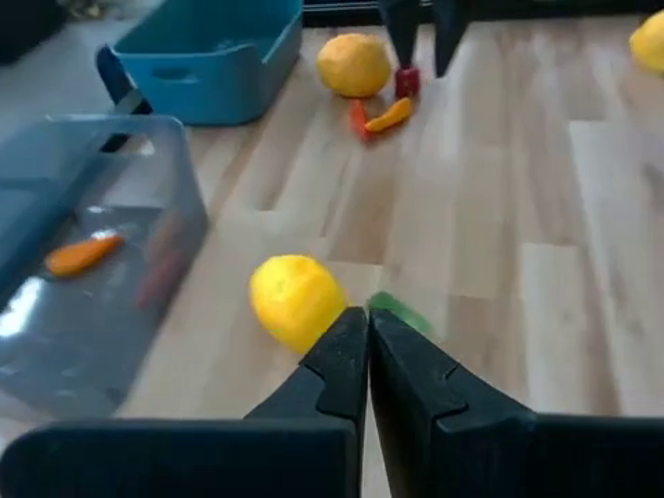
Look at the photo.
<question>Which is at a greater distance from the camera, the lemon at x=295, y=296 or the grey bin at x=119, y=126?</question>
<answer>The grey bin.</answer>
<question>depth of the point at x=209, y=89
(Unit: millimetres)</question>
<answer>398 mm.</answer>
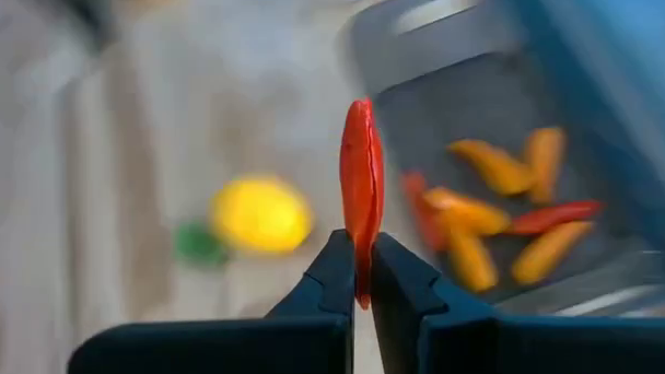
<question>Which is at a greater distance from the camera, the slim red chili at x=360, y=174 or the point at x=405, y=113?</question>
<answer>The point at x=405, y=113.</answer>
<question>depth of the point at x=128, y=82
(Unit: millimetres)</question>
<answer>324 mm.</answer>
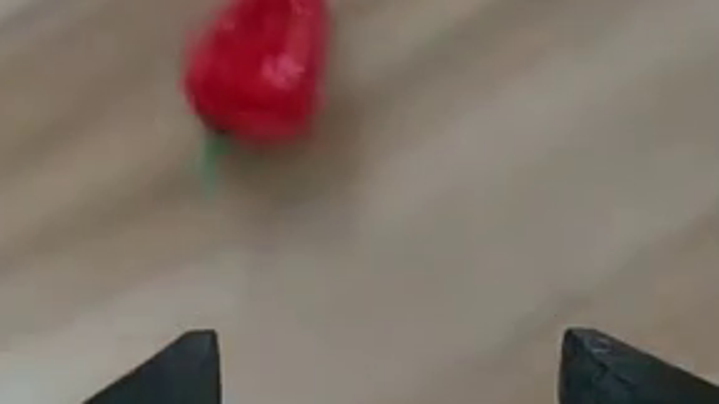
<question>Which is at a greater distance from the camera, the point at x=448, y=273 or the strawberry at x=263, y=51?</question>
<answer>The point at x=448, y=273.</answer>
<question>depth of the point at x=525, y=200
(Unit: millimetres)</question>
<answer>186 mm.</answer>
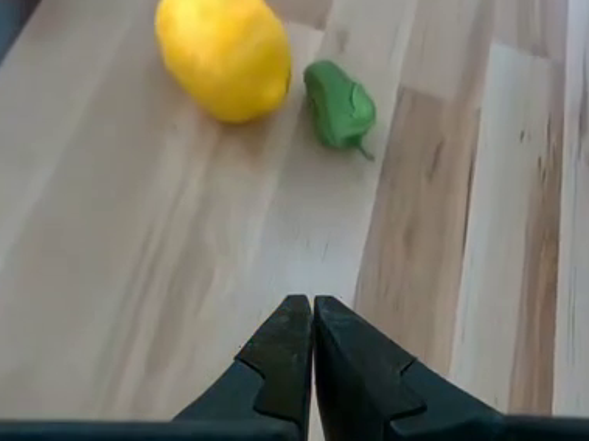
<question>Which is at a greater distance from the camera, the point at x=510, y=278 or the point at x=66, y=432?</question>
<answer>The point at x=510, y=278.</answer>
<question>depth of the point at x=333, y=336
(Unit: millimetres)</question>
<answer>83 mm.</answer>
